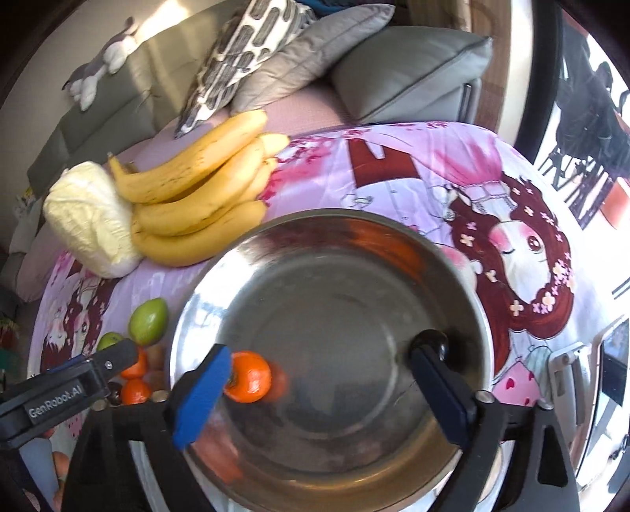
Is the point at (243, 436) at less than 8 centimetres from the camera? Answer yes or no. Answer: No
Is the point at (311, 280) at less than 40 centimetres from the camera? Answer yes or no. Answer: Yes
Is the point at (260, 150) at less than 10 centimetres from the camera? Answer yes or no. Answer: No
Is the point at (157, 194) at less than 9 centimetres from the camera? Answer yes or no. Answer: No
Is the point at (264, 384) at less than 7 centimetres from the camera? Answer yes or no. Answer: No
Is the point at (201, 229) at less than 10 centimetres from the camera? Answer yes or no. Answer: No
